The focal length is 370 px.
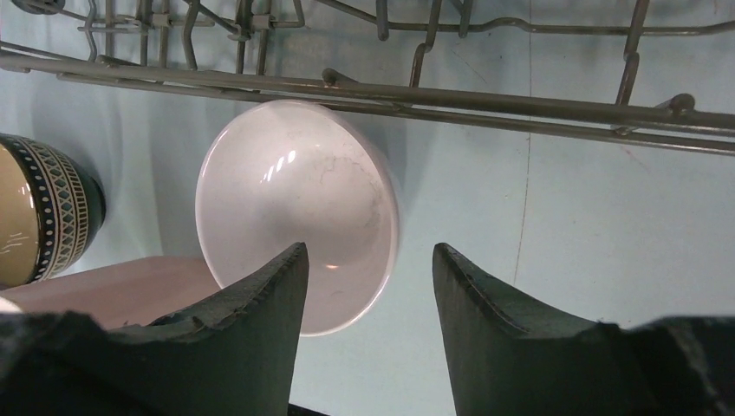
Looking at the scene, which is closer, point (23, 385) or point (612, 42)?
point (23, 385)

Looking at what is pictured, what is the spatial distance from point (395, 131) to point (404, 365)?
0.134 metres

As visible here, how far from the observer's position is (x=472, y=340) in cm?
9.2

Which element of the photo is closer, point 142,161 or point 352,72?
point 352,72

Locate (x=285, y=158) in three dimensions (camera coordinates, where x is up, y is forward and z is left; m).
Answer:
(0.028, 0.208, 0.047)

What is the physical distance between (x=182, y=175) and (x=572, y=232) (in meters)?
0.249

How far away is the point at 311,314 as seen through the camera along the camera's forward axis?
0.593 ft

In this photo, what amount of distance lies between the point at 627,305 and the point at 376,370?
0.138 meters

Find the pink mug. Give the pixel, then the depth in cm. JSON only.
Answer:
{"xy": [113, 282], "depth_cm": 19.4}

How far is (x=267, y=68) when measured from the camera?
0.734ft

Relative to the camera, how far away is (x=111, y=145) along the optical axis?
0.290m

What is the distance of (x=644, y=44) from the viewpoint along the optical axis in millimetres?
152

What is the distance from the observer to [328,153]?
20.3 centimetres

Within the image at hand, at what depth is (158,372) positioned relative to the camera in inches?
1.94

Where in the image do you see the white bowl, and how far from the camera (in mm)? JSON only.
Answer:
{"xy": [295, 191], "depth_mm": 220}

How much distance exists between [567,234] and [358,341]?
5.23 inches

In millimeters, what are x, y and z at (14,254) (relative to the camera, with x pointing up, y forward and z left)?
(-33, 265, 255)

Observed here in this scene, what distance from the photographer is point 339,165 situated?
205mm
